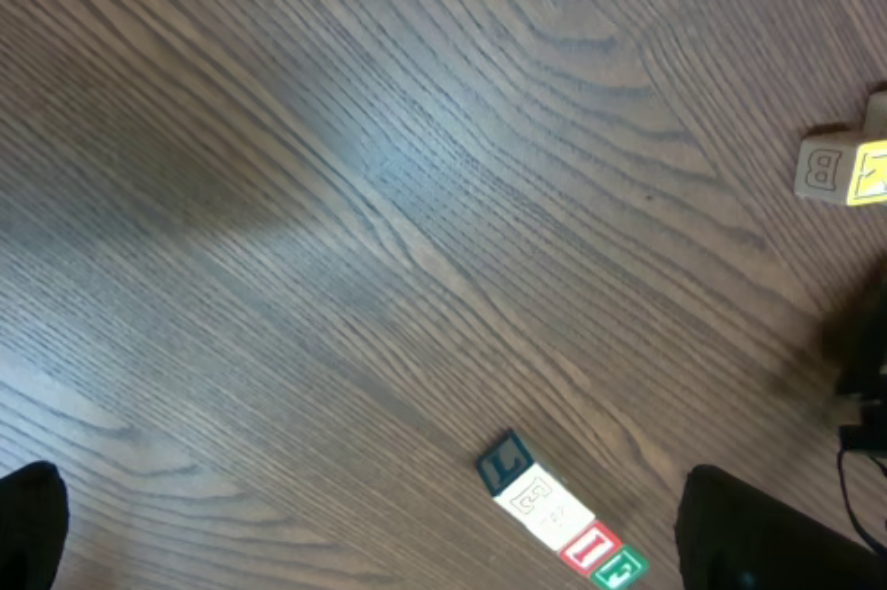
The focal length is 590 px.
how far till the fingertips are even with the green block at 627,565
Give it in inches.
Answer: approximately 6.4 inches
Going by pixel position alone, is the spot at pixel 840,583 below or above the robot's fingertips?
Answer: below
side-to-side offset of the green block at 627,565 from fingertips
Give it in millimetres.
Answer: 154 millimetres right
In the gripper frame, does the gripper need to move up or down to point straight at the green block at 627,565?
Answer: down
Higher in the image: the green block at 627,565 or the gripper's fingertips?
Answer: the gripper's fingertips
